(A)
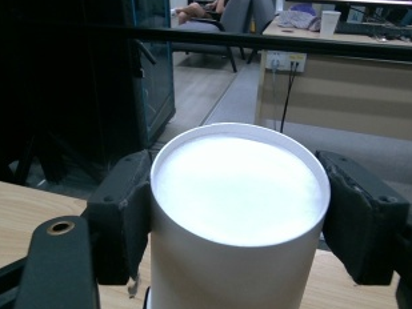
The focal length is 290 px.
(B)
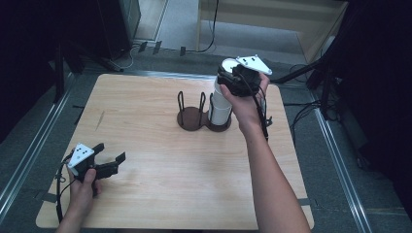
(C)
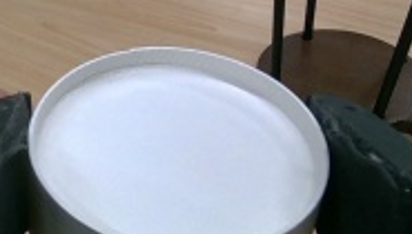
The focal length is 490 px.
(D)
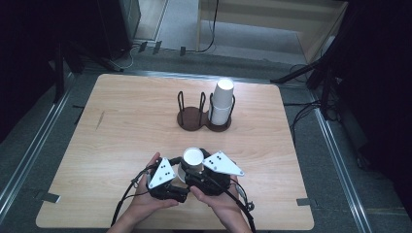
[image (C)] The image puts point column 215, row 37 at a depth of 40 cm.
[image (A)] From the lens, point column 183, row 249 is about 7 cm away.
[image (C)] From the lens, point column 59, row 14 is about 43 cm away.
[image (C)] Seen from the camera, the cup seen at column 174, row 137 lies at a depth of 9 cm.
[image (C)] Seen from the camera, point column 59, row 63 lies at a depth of 37 cm.
